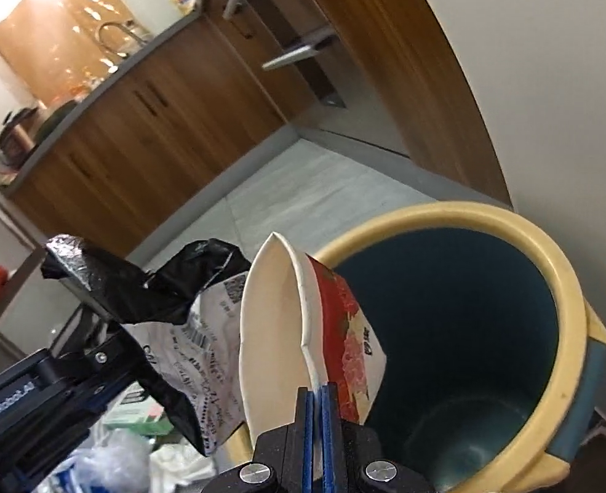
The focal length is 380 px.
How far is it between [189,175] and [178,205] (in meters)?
0.152

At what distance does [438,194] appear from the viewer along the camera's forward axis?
2.432ft

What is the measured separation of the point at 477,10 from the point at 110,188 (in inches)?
66.90

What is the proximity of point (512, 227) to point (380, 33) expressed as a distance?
0.383m

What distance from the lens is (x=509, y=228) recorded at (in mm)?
236

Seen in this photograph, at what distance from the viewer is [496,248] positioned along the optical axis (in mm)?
259

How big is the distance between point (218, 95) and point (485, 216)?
1.528 metres

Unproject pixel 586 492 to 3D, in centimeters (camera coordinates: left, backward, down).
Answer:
(-29.0, -24.2, 23.6)

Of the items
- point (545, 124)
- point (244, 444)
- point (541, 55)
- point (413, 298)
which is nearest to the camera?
point (541, 55)

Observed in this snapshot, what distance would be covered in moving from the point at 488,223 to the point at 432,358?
18.7cm

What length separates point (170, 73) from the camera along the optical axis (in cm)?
145.2

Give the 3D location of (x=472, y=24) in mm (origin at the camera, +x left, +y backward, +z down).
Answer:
(-98, -184, -139)

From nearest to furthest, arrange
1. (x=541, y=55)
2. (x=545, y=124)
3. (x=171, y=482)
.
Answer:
1. (x=541, y=55)
2. (x=545, y=124)
3. (x=171, y=482)

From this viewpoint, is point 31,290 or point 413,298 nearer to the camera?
point 413,298

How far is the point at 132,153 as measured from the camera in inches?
60.40

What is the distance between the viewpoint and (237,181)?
1715 millimetres

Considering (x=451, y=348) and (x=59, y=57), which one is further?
(x=59, y=57)

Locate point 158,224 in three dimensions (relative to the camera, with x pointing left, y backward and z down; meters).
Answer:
(0.673, -1.689, -0.119)

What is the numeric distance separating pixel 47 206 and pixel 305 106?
49.44 inches

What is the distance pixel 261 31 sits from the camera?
0.958m

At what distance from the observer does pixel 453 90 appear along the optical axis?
1.409ft

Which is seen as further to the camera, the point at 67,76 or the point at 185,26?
the point at 67,76

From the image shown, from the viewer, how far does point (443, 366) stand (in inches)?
15.10
